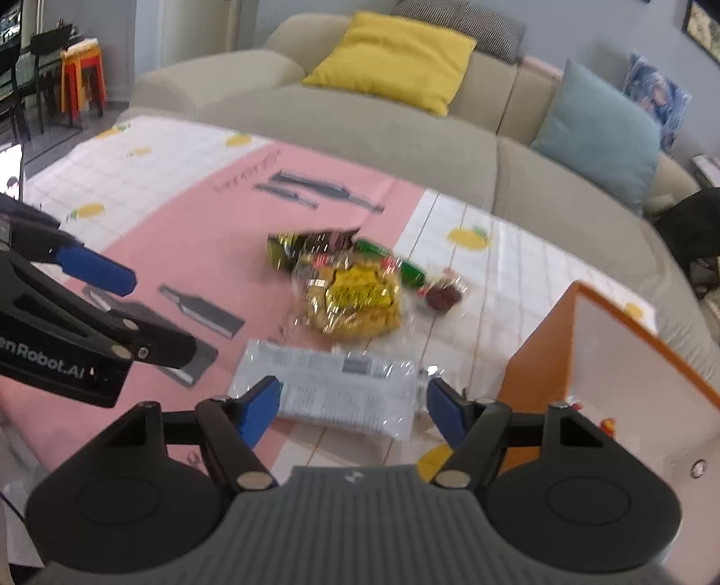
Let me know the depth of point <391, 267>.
30.6 centimeters

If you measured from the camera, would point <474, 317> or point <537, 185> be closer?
point <474, 317>

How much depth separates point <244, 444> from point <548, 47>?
77.5 centimeters

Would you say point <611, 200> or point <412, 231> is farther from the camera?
point <611, 200>

